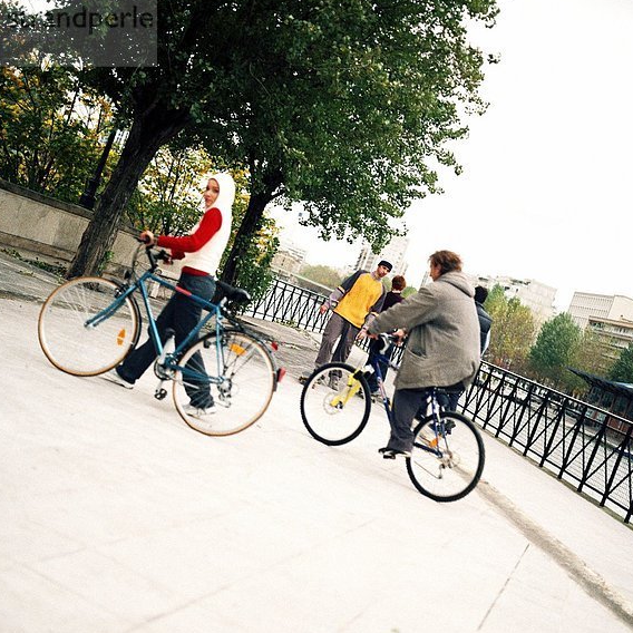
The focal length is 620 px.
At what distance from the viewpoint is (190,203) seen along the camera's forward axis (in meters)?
20.2

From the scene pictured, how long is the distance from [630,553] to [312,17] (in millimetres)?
8937

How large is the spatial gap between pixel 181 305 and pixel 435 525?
2.61 meters

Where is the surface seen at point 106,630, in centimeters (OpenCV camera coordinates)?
(-70, 104, 204)

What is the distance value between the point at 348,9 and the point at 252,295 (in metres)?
7.72

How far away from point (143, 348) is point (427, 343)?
238cm

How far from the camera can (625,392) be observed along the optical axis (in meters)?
26.9

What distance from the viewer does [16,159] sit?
1671cm

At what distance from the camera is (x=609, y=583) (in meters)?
4.68

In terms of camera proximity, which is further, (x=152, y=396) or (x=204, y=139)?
(x=204, y=139)

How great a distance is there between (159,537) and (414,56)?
1260 centimetres

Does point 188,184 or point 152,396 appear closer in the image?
point 152,396

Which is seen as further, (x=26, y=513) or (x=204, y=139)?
(x=204, y=139)

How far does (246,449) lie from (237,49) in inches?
322

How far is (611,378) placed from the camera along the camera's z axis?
6389cm

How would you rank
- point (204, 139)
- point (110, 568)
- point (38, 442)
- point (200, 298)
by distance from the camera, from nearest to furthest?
point (110, 568)
point (38, 442)
point (200, 298)
point (204, 139)

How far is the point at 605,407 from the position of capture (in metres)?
37.1

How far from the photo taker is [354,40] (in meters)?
10.6

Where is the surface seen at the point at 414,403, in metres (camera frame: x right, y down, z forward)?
(0.84, 0.75, 5.30)

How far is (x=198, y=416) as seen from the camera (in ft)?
15.7

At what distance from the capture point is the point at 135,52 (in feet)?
36.7

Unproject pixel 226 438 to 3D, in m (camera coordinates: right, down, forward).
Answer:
(-0.70, 0.95, 4.82)

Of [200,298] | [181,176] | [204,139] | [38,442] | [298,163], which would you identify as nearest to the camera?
[38,442]
